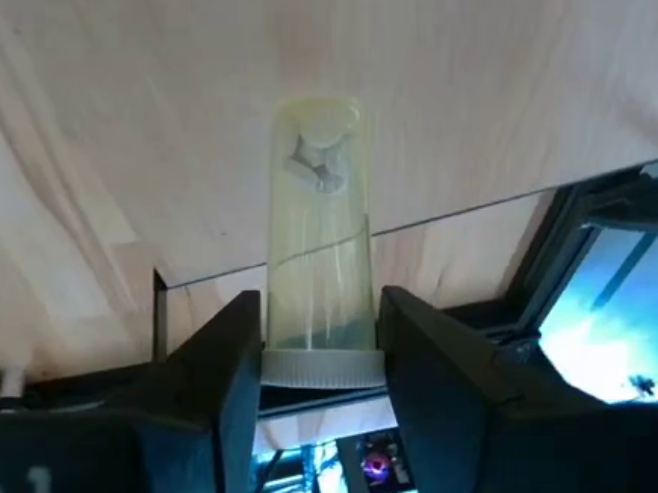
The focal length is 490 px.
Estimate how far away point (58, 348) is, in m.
0.28
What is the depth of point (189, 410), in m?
0.06
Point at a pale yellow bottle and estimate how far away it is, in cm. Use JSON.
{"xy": [321, 354], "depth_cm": 9.4}
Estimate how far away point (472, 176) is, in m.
0.17
